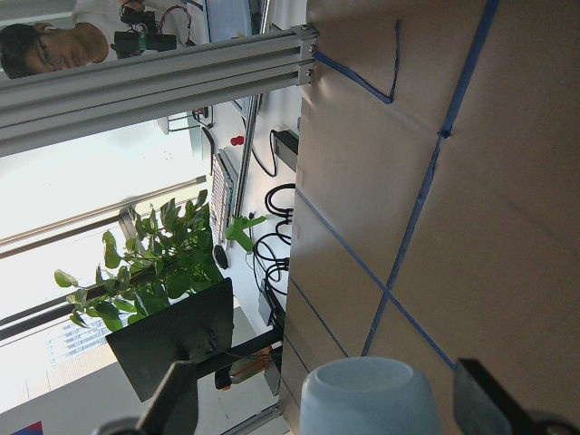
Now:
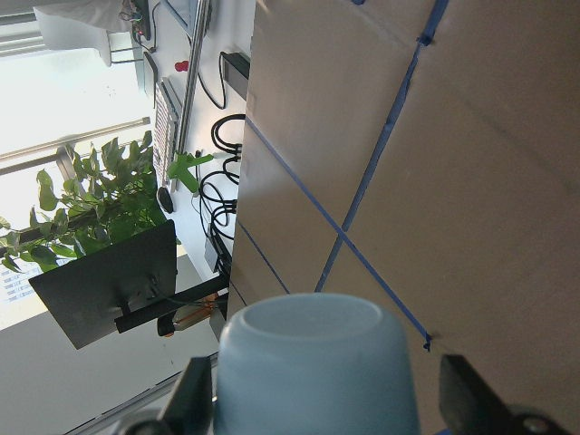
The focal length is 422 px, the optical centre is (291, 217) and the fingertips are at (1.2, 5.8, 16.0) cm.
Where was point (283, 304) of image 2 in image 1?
[344, 366]
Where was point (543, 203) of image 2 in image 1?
[557, 267]
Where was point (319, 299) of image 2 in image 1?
[369, 362]
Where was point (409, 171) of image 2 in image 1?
[441, 238]
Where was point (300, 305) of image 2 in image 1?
[356, 366]
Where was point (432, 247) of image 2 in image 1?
[467, 305]
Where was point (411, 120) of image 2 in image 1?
[439, 196]
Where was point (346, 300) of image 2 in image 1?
[389, 362]
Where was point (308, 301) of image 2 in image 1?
[361, 363]
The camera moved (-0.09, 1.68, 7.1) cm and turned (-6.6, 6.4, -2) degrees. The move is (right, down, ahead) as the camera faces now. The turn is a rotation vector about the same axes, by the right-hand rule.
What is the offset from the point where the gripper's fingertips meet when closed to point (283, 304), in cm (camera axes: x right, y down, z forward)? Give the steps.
Same point in image 1: (344, 366)
Lens distortion: small
Without the rotation = (344, 366) rotated by (6.6, -6.4, 2) degrees = (291, 313)
Disparity in y = 313 - 304 = 9 px, too small to triangulate
Depth ~ 14.1 cm
Right of the camera = (x - centre x) * depth / focal length = (283 - 291) * 14.1 / 422 = -0.3 cm
Down from the camera = (y - centre y) * depth / focal length = (304 - 217) * 14.1 / 422 = 2.9 cm
Offset = (right, down, depth) - fingertips = (-0.3, 2.9, 14.1) - (1.2, 5.8, 16.0) = (-1.5, -2.9, -1.9) cm
Between the fingers? no
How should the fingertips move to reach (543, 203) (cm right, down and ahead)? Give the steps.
Same point in image 1: (557, 267)
Lens distortion: small
Without the rotation = (557, 267) rotated by (6.6, -6.4, 2) degrees = (493, 224)
Disparity in x = 493 - 543 = -50 px
Pixels from centre = 493 - 291 = 202 px
Depth = (focal length * move right - pixels from centre * move ahead) / disparity = (422 * (-0.09) - 202 * 7.1) / (-50) = (-37.98 - 1434.2) / (-50) = -1472.18 / (-50) = 29.4 cm
Right of the camera = (x - centre x) * depth / focal length = (543 - 291) * 29.4 / 422 = 17.6 cm
Down from the camera = (y - centre y) * depth / focal length = (203 - 217) * 29.4 / 422 = -1.0 cm
Offset = (right, down, depth) - fingertips = (17.6, -1.0, 29.4) - (1.2, 5.8, 16.0) = (16.4, -6.8, 13.4) cm
Between the fingers? no
